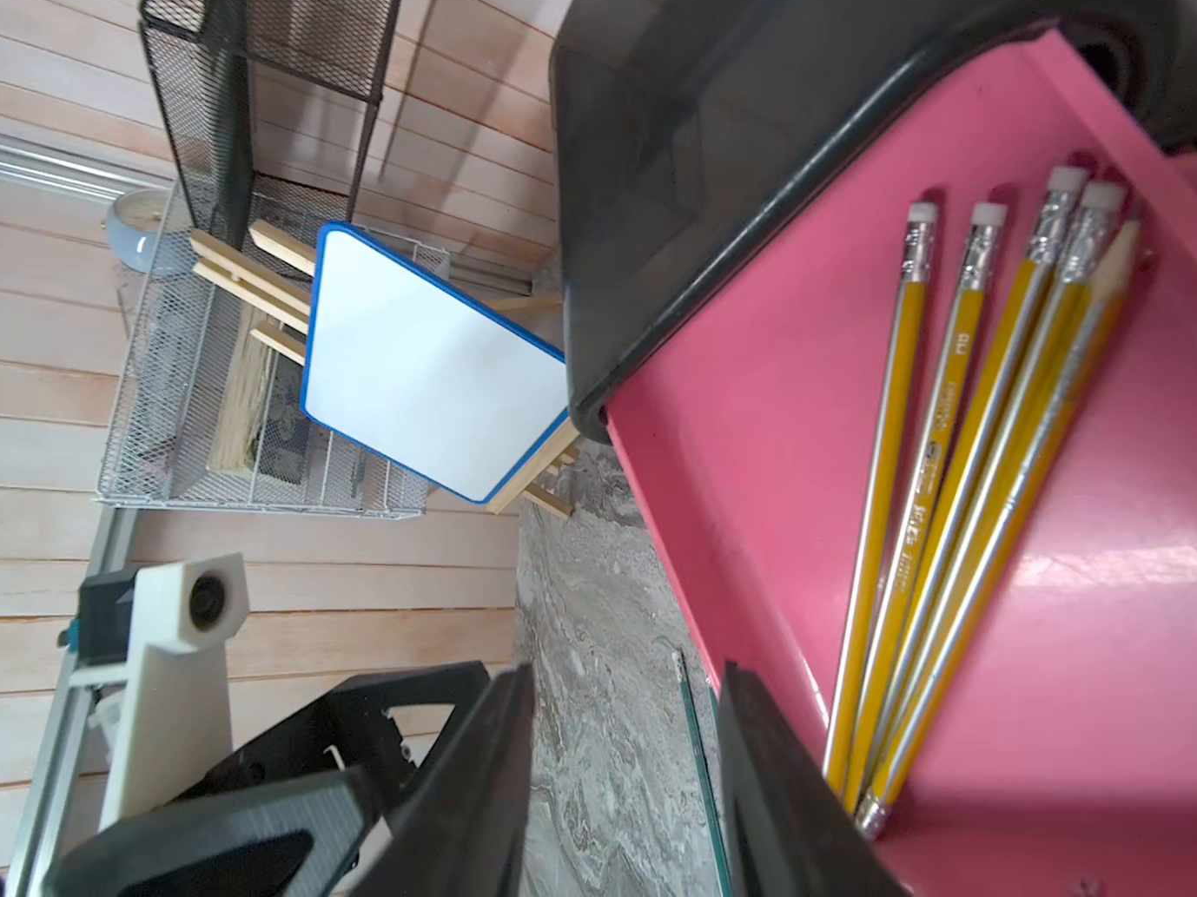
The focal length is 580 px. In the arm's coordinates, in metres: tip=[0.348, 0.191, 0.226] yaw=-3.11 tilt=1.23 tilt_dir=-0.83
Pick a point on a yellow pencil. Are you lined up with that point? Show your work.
Yellow pencil: at (1042, 251)
Spot straight below the gripper: (1036, 663)
Gap right in the image ≈ 0.037 m
Gap up in the image ≈ 0.083 m
Image right, in the arm's axes = (cos(yaw), sin(yaw)) = (cos(-3.11), sin(-3.11)) = (-1.000, -0.032)
Image up, in the arm's axes = (-sin(yaw), cos(yaw)) = (0.032, -1.000)
Move = gap right × image right + gap up × image up = 0.037 × (-1.000, -0.032) + 0.083 × (0.032, -1.000) = (-0.034, -0.084) m
New position = tip + move = (0.348, 0.191) + (-0.034, -0.084) = (0.314, 0.107) m
Distance to move = √((-0.034)² + (-0.084)²) = 0.091 m
Lined up (within 0.02 m)? 0.091 ≥ 0.02, so no
